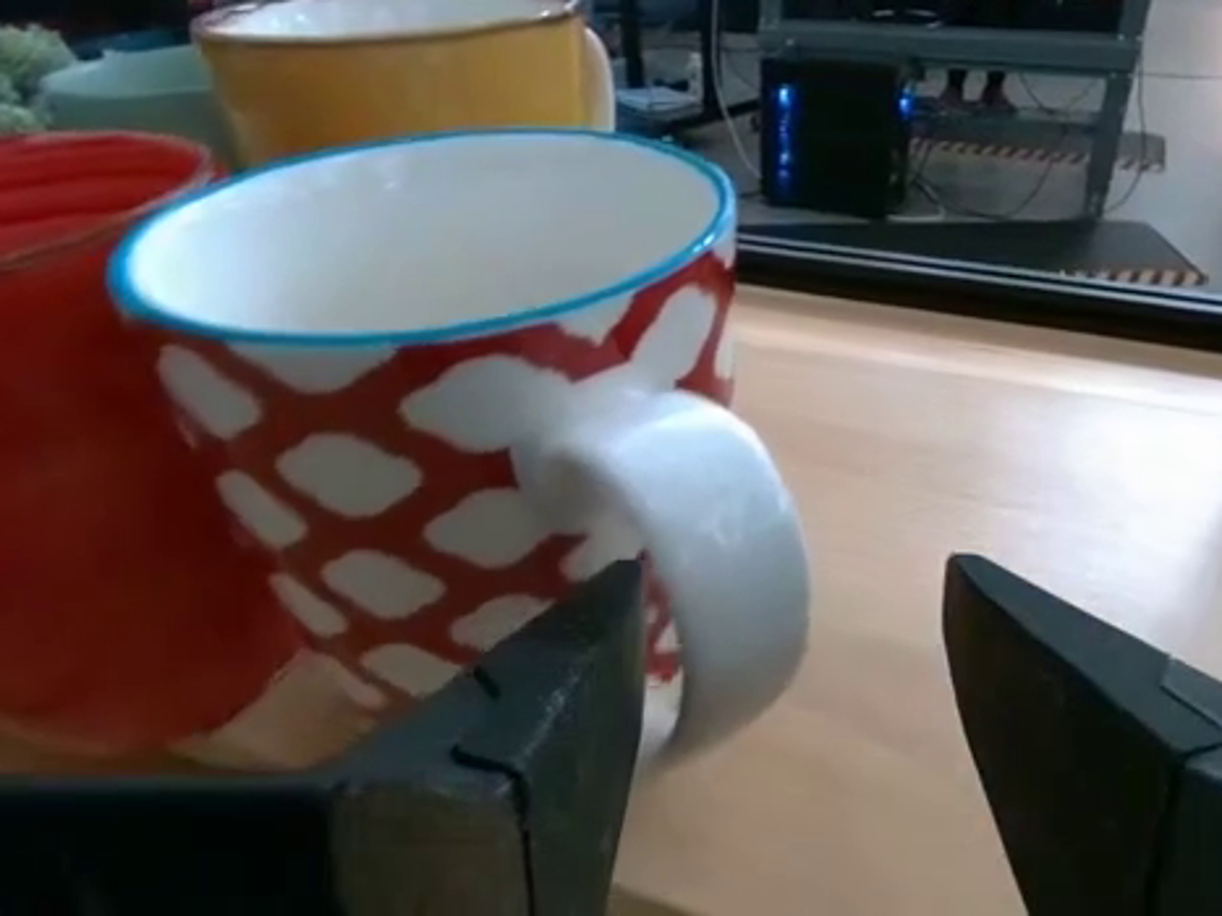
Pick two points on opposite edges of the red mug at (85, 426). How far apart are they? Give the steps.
Real size: about 12.2 cm
Edge pixels: (85, 134), (85, 749)
Apparent size = 749 - 134 = 615 px
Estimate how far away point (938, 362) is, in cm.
38.6
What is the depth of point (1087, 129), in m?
3.487
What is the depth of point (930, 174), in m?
3.475
